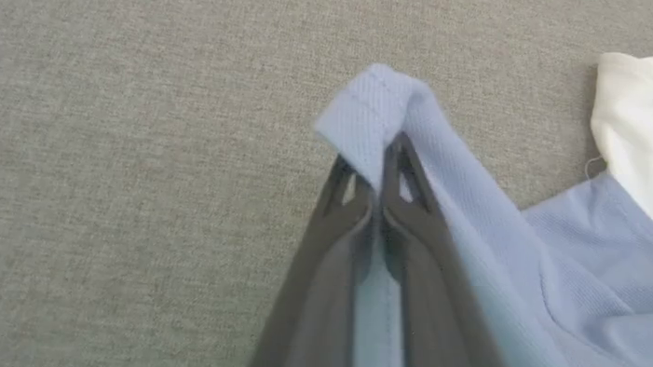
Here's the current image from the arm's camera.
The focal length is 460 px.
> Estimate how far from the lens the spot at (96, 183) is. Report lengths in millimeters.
170
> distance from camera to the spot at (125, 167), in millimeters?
173
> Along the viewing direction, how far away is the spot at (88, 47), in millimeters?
190
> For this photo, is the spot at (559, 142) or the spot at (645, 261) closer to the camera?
spot at (645, 261)
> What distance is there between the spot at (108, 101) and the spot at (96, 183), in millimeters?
34
